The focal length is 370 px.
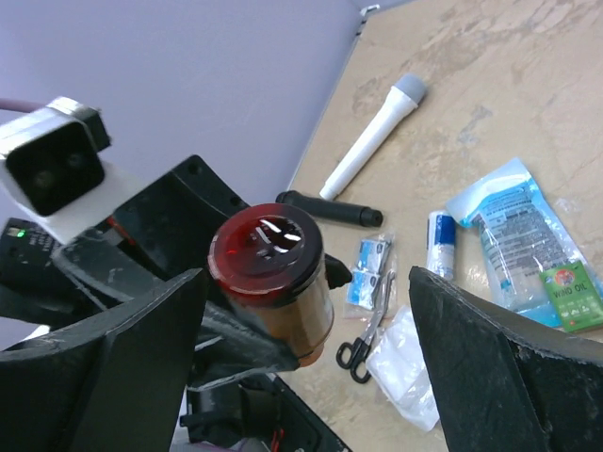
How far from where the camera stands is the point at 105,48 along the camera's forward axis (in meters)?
0.576

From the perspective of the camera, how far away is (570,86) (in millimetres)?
405

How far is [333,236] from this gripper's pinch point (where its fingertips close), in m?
0.453

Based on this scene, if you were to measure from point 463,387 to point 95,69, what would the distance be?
0.677 metres

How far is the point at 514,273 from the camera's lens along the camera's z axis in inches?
14.29

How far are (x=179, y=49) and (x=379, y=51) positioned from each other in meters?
0.363

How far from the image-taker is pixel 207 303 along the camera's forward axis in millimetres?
170

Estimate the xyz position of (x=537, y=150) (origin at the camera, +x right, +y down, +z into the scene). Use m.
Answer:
(0.253, -0.091, 0.406)

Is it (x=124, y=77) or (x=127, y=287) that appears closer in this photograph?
(x=127, y=287)

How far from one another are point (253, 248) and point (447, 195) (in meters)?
0.387

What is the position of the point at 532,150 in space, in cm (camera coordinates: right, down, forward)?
(25.0, -9.1, 41.0)

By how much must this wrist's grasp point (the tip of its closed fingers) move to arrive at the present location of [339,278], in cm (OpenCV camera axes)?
(1.7, 0.5, 3.4)

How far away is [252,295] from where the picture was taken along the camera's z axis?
12.9 cm

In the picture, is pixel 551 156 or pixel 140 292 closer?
pixel 140 292

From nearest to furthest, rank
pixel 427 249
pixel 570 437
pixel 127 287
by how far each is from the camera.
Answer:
pixel 570 437 → pixel 127 287 → pixel 427 249

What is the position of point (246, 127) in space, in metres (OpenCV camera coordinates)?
(-0.125, -0.208, 0.739)

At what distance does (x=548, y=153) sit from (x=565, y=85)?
85mm

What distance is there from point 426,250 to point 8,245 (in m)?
0.409

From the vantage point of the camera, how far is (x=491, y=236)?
381 mm

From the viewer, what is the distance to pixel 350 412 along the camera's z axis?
18.09 inches

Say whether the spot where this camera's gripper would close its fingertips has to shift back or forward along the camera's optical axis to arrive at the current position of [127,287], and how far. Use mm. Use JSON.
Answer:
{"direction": "forward", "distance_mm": 24}

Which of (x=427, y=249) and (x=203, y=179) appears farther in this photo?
(x=427, y=249)

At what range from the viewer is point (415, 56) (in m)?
0.615

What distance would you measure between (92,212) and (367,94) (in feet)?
1.886

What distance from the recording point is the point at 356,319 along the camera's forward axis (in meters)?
0.505

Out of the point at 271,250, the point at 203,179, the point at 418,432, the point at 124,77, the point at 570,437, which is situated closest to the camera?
the point at 570,437

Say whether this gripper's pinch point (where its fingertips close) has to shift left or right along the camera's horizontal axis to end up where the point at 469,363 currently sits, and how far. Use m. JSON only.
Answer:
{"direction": "right", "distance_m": 0.042}
